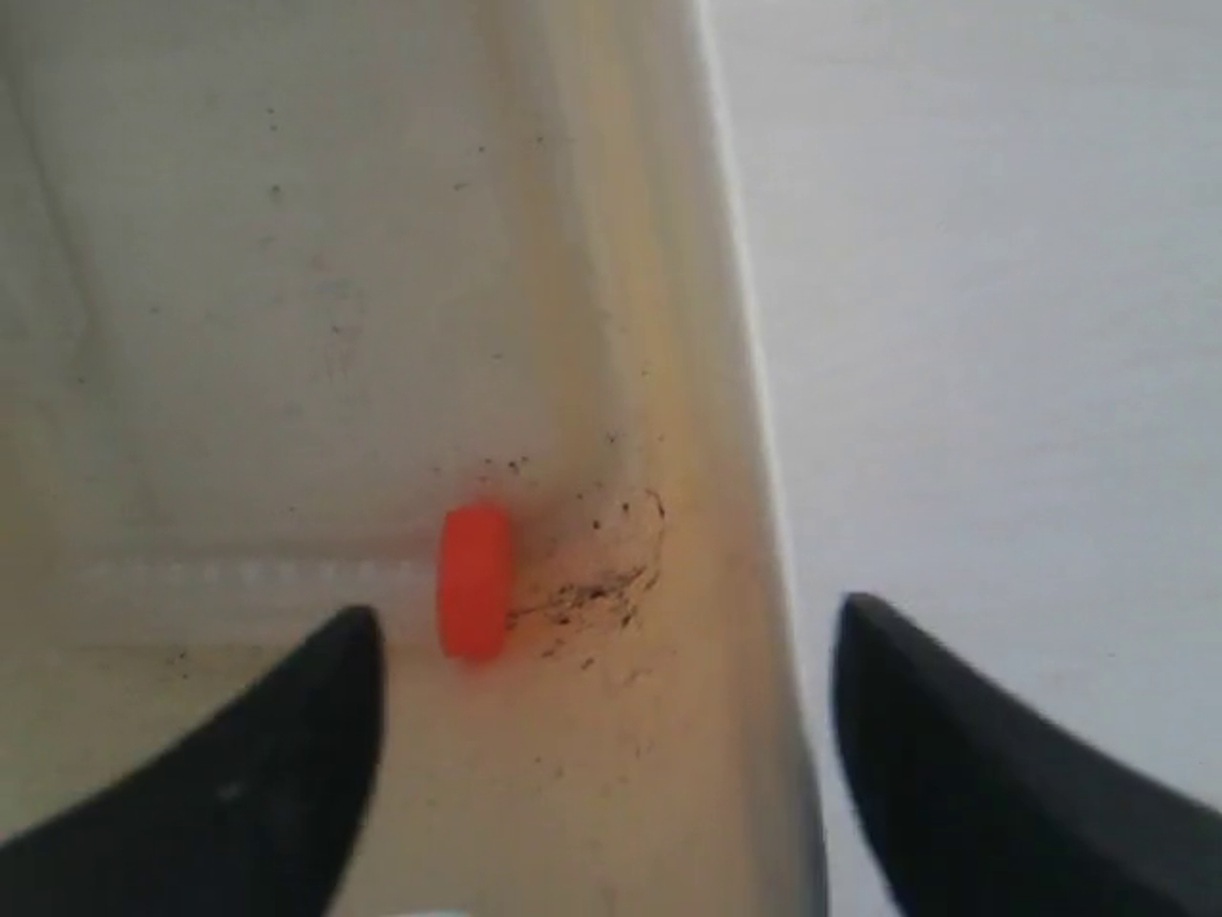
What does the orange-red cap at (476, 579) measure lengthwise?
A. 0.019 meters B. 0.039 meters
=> B
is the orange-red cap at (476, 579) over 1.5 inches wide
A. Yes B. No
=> B
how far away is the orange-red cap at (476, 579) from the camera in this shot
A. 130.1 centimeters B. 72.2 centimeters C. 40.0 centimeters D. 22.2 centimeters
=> D
